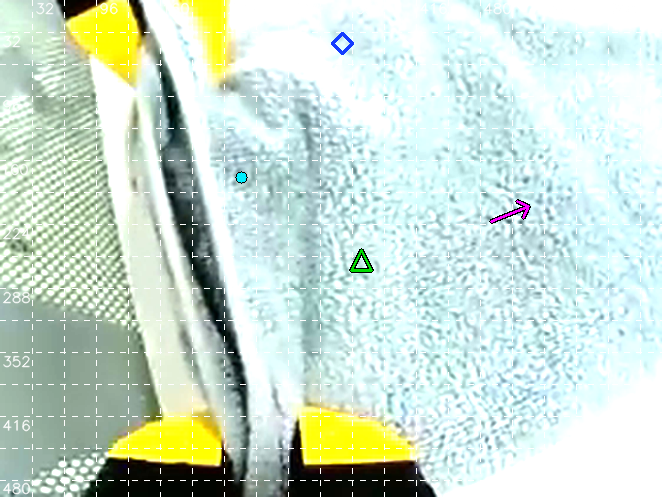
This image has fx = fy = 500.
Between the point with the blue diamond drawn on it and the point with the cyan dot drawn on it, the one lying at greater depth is the point with the blue diamond drawn on it.
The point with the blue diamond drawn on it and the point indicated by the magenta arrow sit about 0.090 m from each other.
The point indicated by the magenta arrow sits 0.150 m from the camera.
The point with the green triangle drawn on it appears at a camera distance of 0.145 m.
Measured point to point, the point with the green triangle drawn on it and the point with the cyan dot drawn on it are 0.044 m apart.
